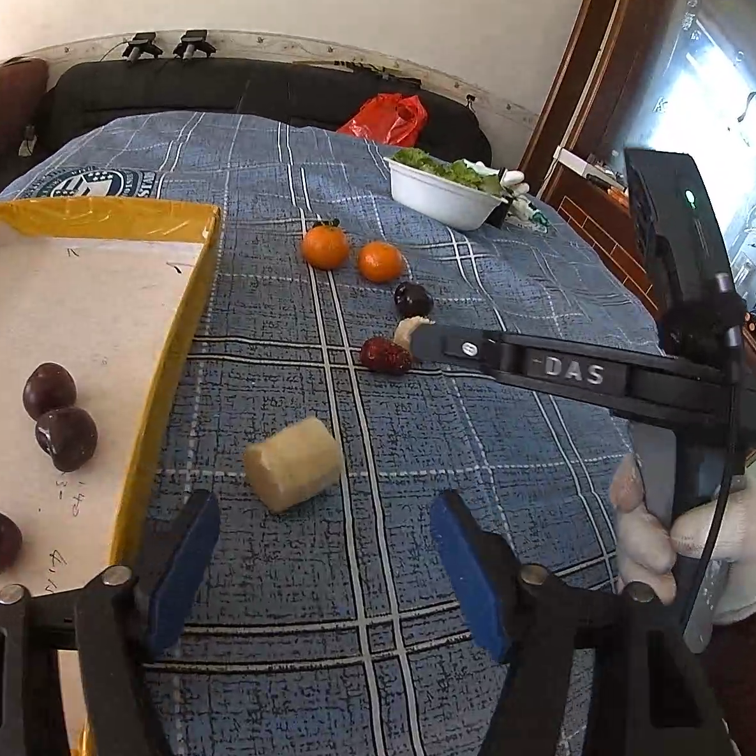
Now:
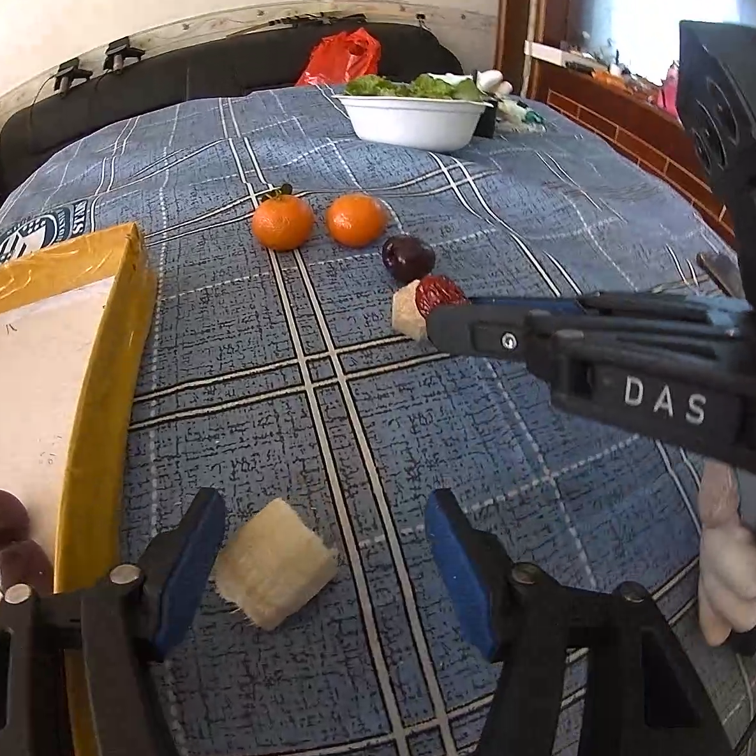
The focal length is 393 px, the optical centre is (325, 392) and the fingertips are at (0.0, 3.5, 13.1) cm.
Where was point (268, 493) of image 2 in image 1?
[288, 425]
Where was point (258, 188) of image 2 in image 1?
[307, 214]
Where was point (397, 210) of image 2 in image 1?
[411, 265]
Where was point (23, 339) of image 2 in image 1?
[85, 264]
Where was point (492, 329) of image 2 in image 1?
[458, 340]
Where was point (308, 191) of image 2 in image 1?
[346, 229]
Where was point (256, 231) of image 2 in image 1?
[303, 247]
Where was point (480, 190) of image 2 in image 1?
[477, 267]
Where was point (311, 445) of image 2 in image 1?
[323, 403]
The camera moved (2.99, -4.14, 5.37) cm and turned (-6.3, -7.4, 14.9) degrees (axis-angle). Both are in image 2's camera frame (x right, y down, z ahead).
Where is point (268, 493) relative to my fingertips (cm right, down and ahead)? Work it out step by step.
Same point in image 1: (288, 425)
Lens distortion: small
Corrected for the turn = (288, 425) rotated by (6.3, 7.4, -14.9) degrees = (342, 384)
Shift in y = 384 - 493 = -109 px
Pixels from centre = 384 - 392 = -8 px
Depth = (focal length · move down - pixels from centre · move ahead) / shift = (393 · (-4.14) - (-8) · 5.37) / (-109) = (-1627.02 - (-42.96)) / (-109) = -1584.06 / (-109) = 14.5 cm
Right of the camera ≈ -2.2 cm
Down from the camera ≈ 3.9 cm
From the fingertips = (right, down, depth) - fingertips = (-2.2, 3.9, 14.5) - (0.0, 3.5, 13.1) = (-2.2, 0.4, 1.4) cm
Would closing now pinch that exact spot? maybe
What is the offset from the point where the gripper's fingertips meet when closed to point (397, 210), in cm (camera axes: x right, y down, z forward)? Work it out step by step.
Same point in image 1: (411, 265)
Lens distortion: too large to triangulate
Depth by eye ≈ 24.3 cm
Right of the camera ≈ 4.8 cm
Down from the camera ≈ -12.3 cm
From the fingertips = (right, down, depth) - fingertips = (4.8, -12.3, 24.3) - (0.0, 3.5, 13.1) = (4.8, -15.8, 11.2) cm
Would closing now pinch that exact spot? no
